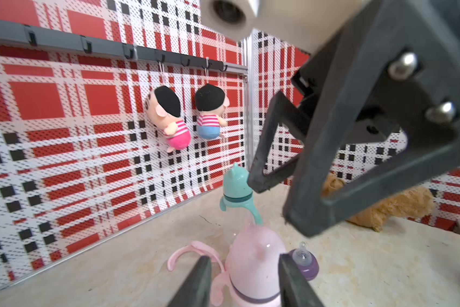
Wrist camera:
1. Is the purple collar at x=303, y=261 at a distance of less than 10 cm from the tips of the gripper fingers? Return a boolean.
false
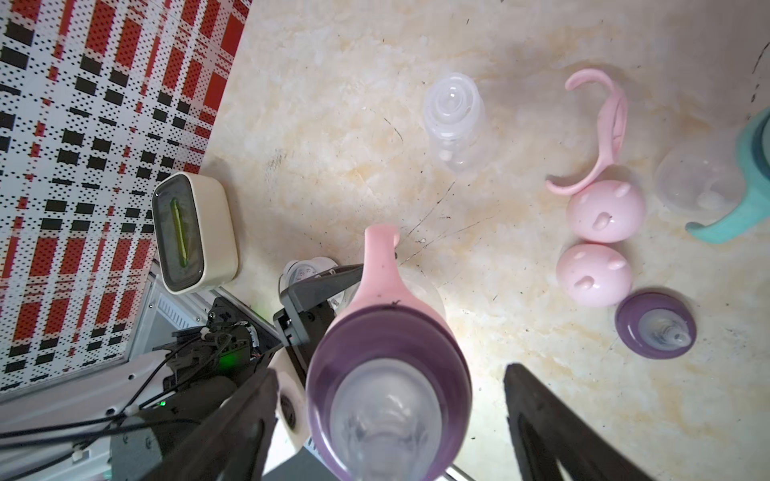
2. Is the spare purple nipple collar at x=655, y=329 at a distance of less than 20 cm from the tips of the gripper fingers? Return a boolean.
false
